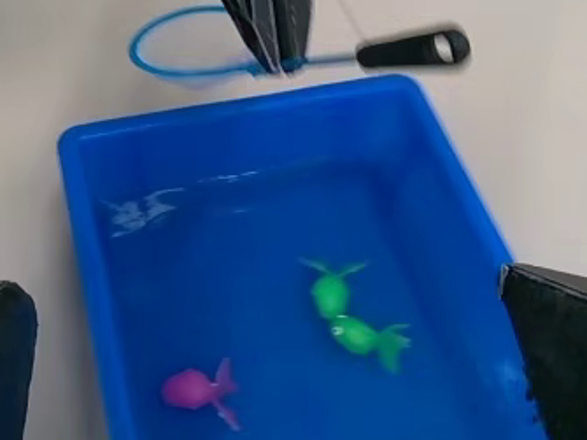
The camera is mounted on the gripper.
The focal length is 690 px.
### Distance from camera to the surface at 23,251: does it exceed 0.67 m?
no

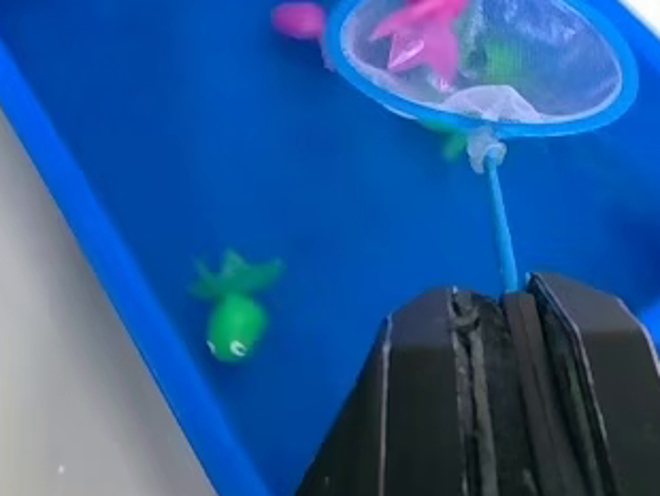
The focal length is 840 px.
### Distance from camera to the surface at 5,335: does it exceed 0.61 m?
no

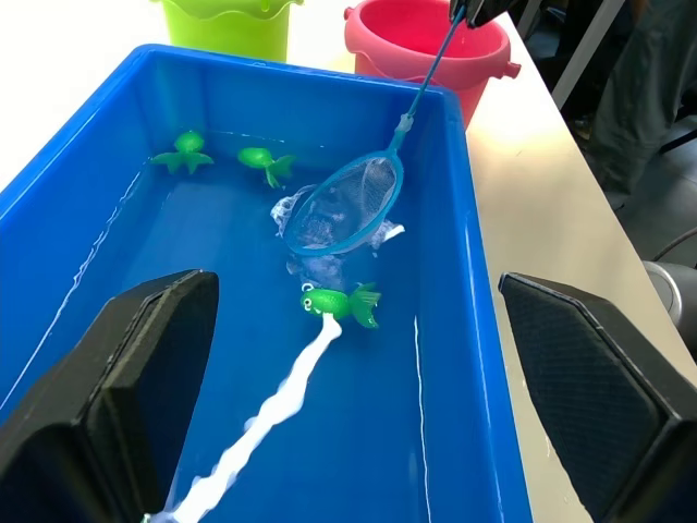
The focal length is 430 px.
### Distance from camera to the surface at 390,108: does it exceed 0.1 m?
yes

